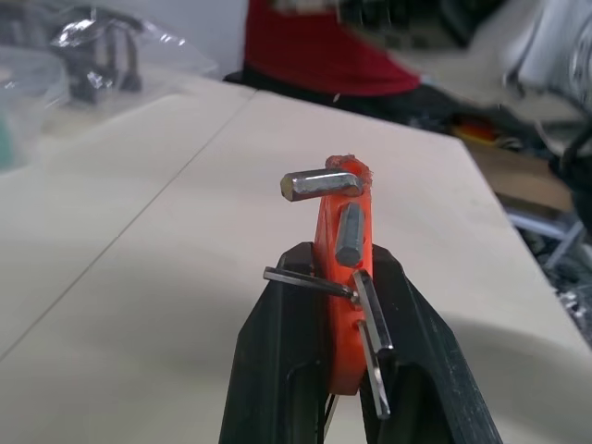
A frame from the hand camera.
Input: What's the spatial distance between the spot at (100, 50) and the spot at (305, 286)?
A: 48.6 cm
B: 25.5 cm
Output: A
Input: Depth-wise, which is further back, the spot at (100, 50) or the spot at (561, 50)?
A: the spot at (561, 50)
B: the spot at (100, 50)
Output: B
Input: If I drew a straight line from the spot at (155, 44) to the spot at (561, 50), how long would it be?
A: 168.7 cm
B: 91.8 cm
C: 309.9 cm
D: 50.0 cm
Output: D
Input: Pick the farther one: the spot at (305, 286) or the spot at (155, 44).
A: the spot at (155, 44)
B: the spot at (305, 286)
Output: A
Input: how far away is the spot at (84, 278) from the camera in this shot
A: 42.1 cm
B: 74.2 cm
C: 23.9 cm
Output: C
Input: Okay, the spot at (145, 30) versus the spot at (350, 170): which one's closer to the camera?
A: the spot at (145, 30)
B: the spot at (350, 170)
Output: B
